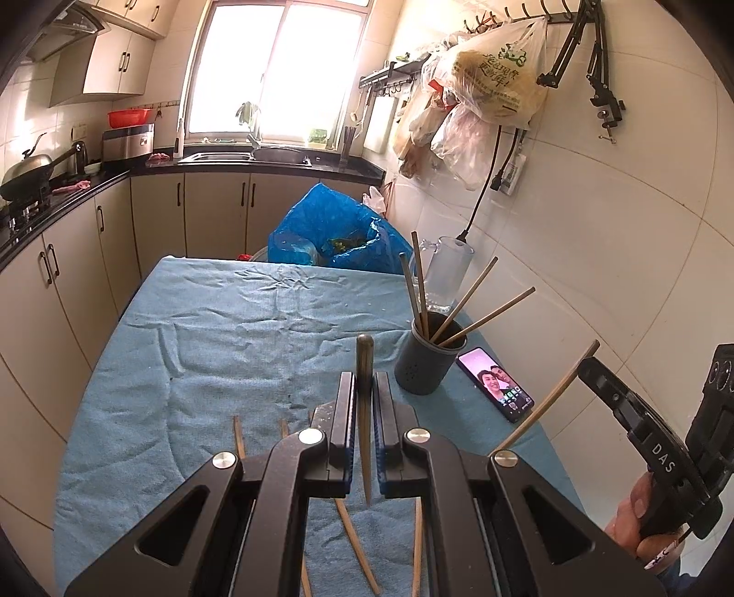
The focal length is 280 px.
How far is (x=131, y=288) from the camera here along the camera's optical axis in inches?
49.66

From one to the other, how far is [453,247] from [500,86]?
40.7cm

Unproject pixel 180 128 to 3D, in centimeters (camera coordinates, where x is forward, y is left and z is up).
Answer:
(121.7, 115.5, 112.2)

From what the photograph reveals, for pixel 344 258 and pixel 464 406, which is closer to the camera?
pixel 464 406

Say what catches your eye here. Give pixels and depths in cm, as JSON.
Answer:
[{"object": "wrinkled blue cloth", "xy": [206, 345], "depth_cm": 37.6}, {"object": "crumpled blue plastic bag", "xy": [320, 234], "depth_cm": 86.1}]

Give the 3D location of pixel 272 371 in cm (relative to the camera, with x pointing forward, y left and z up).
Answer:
(37.5, 13.0, -9.0)

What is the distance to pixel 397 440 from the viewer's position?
3.11 inches

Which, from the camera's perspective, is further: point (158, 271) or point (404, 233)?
point (404, 233)

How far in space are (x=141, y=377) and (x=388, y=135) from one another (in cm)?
156.3

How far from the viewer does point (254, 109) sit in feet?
4.306

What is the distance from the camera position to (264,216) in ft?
4.602

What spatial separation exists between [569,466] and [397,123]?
5.188 ft

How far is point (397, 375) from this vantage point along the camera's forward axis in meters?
0.417

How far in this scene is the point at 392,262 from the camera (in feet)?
2.617

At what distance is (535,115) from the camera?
0.486 m

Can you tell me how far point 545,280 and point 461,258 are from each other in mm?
210

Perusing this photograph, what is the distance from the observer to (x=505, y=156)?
608mm

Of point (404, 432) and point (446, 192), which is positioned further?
point (446, 192)
